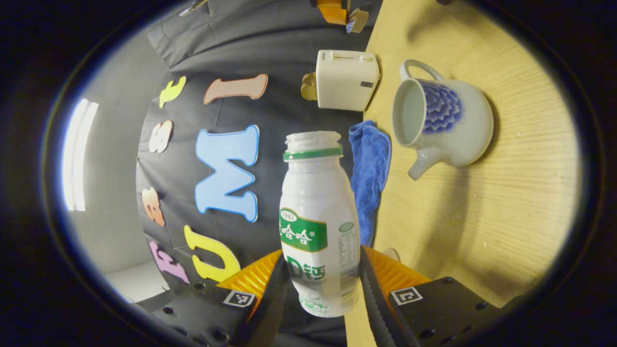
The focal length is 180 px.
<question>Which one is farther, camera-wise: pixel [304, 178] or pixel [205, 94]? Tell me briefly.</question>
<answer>The farther one is pixel [205, 94].</answer>
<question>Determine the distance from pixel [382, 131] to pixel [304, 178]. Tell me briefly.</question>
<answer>Best guess: 15.0in.</answer>
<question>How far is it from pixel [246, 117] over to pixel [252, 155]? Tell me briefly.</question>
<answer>Approximately 7.1in.</answer>
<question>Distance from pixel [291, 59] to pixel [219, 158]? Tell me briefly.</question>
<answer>About 22.7in, straight-line.</answer>
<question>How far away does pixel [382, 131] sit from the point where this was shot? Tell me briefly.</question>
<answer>Estimated at 15.9in.</answer>
